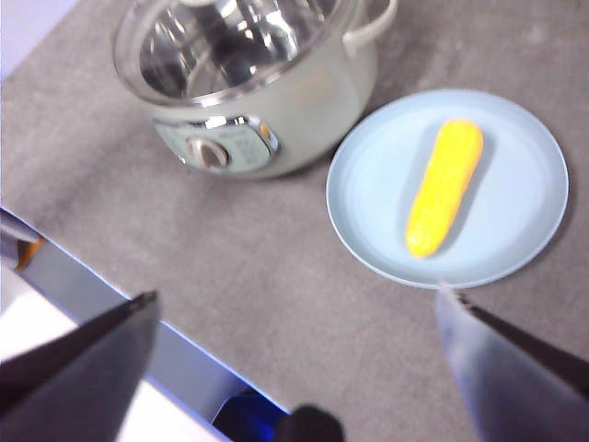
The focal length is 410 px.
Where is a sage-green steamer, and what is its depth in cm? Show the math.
Location: (313, 102)
Edge pixels: (128, 89), (372, 89)
Span in pixels = 372 − 128 = 244 px
True span ≈ 23.0 cm
Distance from the camera = focal length × true span ÷ span in pixels = 410 × 23.0 ÷ 244 = 38.6 cm
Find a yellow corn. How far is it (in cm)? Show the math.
Location: (444, 187)
Edge pixels: (419, 257), (468, 121)
Span in pixels = √((468 − 419)² + (257 − 121)²) = 145 px
True span ≈ 12.9 cm
Distance from the camera = focal length × true span ÷ span in pixels = 410 × 12.9 ÷ 145 = 36.5 cm
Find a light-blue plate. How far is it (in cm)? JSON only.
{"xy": [525, 176], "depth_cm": 36.4}
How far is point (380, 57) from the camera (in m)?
0.483
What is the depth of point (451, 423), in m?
0.304
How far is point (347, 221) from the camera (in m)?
0.390
